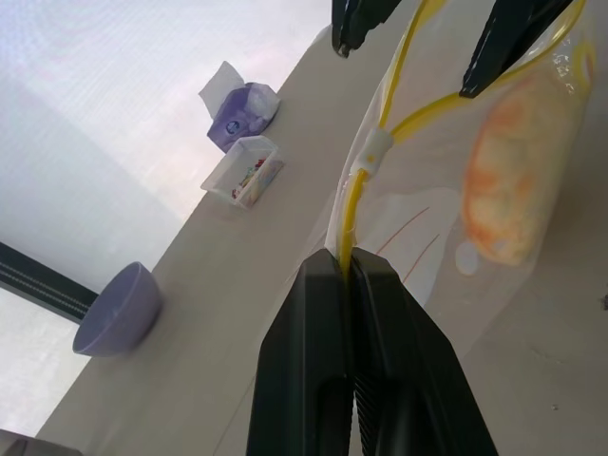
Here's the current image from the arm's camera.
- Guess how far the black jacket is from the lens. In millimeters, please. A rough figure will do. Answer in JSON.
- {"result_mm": null}
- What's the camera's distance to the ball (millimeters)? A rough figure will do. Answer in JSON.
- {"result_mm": null}
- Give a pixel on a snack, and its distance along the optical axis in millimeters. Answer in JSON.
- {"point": [503, 181], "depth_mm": 179}
